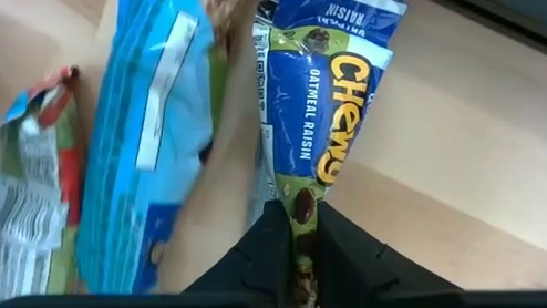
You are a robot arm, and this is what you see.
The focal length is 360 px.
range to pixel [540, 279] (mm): 118
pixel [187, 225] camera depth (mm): 129
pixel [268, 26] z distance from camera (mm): 93
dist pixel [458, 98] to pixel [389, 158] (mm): 27
